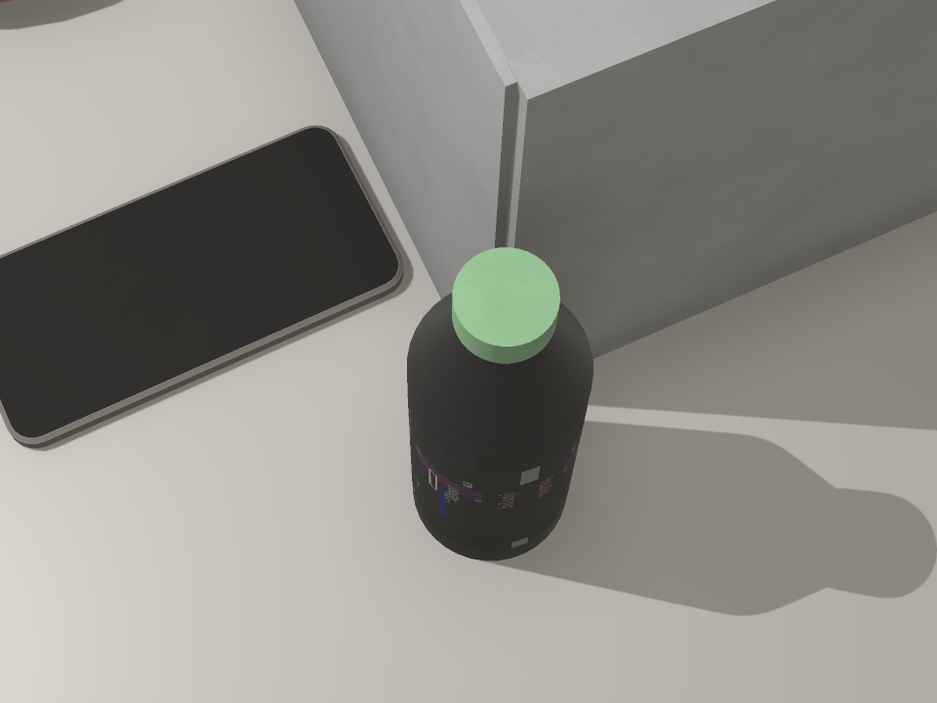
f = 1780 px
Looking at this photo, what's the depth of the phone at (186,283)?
Roughly 27 inches.
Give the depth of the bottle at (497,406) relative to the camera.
Roughly 20 inches.
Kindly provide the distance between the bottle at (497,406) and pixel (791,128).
Roughly 5 inches.
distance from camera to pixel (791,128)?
Roughly 22 inches.
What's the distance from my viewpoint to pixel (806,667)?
Roughly 25 inches.
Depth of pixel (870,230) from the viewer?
Roughly 27 inches.
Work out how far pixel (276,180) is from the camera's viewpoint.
Roughly 27 inches.
